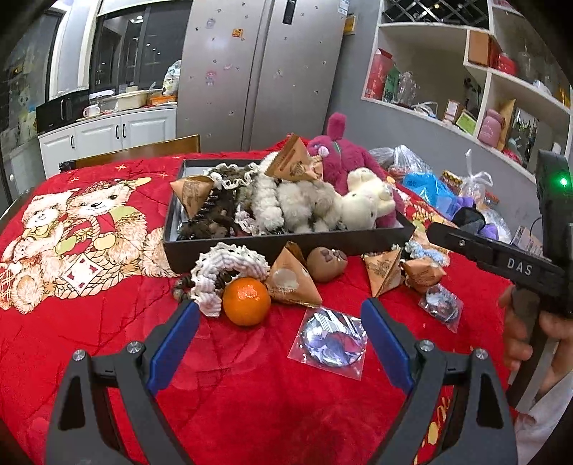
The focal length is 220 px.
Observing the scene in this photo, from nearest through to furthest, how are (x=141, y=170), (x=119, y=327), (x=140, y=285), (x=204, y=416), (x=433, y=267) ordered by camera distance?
(x=204, y=416)
(x=119, y=327)
(x=140, y=285)
(x=433, y=267)
(x=141, y=170)

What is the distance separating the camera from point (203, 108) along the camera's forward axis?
0.993m

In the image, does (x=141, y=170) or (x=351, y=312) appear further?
(x=141, y=170)

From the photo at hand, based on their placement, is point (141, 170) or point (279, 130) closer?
point (141, 170)

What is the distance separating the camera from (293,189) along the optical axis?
23.9cm

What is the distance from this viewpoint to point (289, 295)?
0.599 ft

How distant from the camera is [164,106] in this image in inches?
47.01

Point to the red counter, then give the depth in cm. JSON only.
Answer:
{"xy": [250, 405], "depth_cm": 11.5}

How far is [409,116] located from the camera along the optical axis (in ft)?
2.425

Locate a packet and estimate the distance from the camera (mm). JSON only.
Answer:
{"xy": [292, 282], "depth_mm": 179}

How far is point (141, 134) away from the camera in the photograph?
1.238 metres

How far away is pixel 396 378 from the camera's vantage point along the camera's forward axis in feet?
0.208

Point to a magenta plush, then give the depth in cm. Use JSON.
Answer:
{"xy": [343, 157], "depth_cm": 29.3}

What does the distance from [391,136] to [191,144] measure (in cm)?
86.8

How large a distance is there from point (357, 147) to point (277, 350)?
300mm

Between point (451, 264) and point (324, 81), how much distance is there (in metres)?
1.272

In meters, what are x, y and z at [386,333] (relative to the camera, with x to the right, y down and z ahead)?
(0.045, 0.040, 0.081)

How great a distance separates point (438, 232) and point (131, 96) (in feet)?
6.146

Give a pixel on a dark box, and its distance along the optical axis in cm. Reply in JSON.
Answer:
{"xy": [239, 237], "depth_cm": 19.2}

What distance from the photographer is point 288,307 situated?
0.617ft

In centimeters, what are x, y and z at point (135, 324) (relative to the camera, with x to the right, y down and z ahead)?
(-12.0, 7.1, 14.2)
